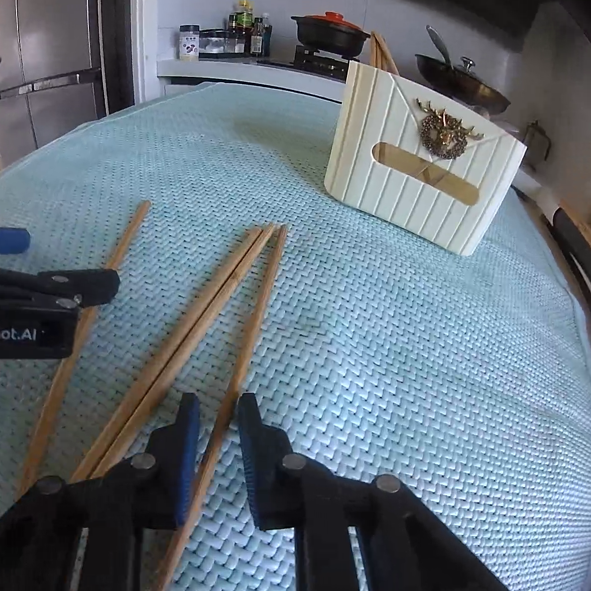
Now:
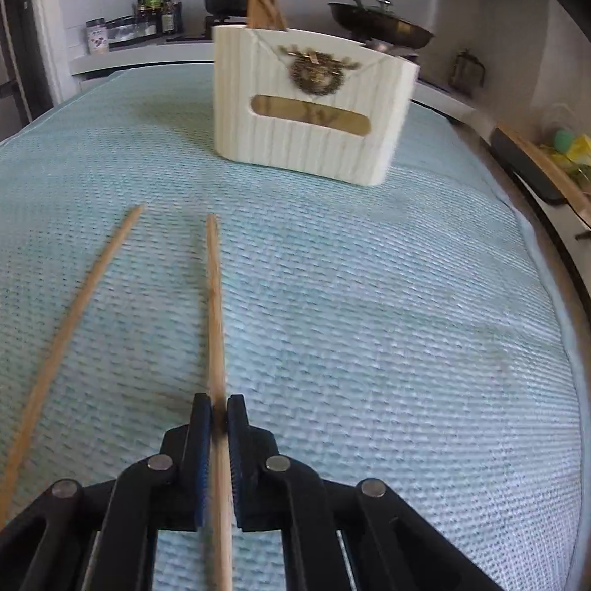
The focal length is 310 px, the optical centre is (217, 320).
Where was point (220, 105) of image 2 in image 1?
[341, 143]
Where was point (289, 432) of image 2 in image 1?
hidden
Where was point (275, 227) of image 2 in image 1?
[388, 283]
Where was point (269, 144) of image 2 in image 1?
[381, 194]
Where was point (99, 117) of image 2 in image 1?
[193, 124]
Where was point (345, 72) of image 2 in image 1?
[468, 140]
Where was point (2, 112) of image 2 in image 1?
[79, 98]
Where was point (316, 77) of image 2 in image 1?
[443, 139]
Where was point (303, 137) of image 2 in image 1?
[415, 195]
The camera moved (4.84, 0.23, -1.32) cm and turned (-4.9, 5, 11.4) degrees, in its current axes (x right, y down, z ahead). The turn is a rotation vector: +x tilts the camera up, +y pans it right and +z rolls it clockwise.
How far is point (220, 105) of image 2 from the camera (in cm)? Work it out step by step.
Same point in image 1: (341, 143)
Lens distortion: too large to triangulate
Depth: about 21.3 cm
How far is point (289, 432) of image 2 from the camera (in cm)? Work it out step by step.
Same point in image 1: hidden, so can't triangulate
Depth: about 12.9 cm
